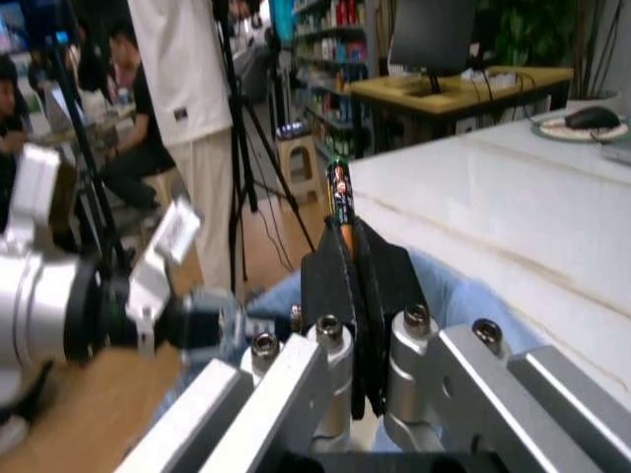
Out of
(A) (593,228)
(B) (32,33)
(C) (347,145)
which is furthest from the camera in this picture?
(C) (347,145)

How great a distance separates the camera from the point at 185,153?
1228 millimetres

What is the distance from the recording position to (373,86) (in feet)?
6.80

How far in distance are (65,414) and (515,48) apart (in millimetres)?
3144

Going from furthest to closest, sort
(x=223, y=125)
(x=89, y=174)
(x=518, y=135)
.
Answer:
(x=89, y=174) → (x=223, y=125) → (x=518, y=135)

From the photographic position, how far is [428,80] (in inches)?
73.30

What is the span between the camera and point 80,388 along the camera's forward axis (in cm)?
152.1

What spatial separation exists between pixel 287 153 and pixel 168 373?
1.64 m

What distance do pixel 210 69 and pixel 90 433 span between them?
3.988ft

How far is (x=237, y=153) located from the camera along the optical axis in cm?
142.0

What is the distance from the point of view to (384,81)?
2.12 meters

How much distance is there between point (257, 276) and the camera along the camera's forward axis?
206.0 cm

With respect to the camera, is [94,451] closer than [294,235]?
Yes

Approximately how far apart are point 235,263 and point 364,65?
2286mm

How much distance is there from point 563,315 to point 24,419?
1.92 meters

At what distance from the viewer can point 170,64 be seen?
1.11 meters

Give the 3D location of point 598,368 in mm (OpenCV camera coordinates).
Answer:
(280, 95, 311)

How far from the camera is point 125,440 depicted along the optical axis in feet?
4.14

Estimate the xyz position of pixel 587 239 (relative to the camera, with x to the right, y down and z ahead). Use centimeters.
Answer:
(40.1, 0.0, 46.4)

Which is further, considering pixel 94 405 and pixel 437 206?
pixel 94 405

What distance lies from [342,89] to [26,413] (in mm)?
2964

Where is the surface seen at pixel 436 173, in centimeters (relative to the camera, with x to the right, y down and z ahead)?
(28.6, -11.5, 74.3)

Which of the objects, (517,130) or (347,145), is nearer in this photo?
(517,130)
